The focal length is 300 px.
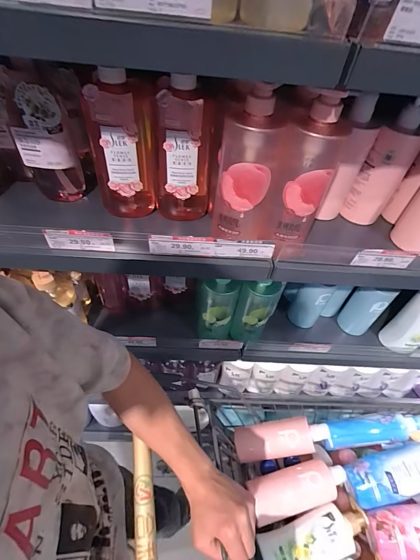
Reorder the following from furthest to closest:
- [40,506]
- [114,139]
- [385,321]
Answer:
[385,321] > [114,139] > [40,506]

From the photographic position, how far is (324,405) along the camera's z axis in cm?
105.8

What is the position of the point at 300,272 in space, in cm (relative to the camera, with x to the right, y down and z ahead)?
(15.8, -1.2, 51.8)

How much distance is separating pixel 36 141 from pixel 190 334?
1.592 ft

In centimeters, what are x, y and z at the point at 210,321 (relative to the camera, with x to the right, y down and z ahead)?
(0.0, 9.5, 67.6)

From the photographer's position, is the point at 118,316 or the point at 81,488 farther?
the point at 118,316

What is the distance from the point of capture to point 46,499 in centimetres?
28.6

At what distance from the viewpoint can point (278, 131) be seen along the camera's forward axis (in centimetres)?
36.7

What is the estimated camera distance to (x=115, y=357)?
39.5cm

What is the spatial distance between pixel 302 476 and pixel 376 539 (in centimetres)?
16.6

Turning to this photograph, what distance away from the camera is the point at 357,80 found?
0.974ft

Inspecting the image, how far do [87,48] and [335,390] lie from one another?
1071 millimetres

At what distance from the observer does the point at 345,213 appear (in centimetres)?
60.3

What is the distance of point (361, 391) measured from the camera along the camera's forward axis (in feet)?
3.393

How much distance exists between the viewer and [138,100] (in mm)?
405

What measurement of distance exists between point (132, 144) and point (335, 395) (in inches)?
38.81

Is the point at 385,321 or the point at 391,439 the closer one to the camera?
the point at 391,439

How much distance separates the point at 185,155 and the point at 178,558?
1335 millimetres

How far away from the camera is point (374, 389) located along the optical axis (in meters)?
1.016

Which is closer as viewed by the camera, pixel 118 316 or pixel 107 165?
pixel 107 165

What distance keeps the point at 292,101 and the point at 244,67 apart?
0.159m

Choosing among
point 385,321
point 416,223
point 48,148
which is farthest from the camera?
point 385,321

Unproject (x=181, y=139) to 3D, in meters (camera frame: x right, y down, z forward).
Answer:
(-0.041, -0.206, 0.438)
